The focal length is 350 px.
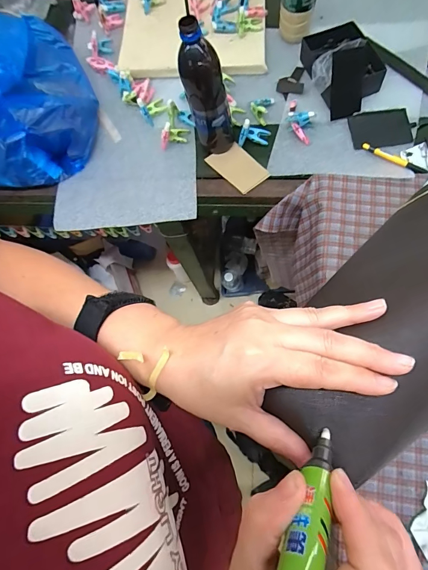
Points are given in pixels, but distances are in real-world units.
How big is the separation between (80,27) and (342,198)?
71.6cm

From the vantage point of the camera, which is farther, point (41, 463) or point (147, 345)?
point (147, 345)

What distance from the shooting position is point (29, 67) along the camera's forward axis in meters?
0.658

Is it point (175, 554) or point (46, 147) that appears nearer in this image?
point (175, 554)

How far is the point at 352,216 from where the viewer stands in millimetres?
546

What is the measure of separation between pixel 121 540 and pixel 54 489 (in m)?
0.041

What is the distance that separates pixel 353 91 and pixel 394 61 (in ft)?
0.526

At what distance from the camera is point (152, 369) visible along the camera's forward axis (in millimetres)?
221

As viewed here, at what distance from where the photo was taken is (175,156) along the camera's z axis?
65.6cm

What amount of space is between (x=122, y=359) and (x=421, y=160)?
63.4 cm

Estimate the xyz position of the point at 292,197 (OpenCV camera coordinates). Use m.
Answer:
(0.141, -0.155, 0.603)

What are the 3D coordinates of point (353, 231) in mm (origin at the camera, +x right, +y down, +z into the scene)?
(226, -86, 539)

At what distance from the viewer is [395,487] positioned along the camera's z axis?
16.51 inches

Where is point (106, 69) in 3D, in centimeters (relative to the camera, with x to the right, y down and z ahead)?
(-21.7, -44.2, 73.8)

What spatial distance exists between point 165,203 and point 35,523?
52.7 centimetres

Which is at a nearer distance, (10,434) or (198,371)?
(10,434)

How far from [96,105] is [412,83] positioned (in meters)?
0.627

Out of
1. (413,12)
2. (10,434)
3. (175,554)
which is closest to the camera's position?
(10,434)

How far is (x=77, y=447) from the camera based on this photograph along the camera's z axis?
172 mm

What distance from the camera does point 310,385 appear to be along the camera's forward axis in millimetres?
188

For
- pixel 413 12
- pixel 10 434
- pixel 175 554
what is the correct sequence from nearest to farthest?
pixel 10 434 → pixel 175 554 → pixel 413 12

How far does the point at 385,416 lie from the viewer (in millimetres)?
193

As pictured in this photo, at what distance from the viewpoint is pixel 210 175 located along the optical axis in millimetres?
645
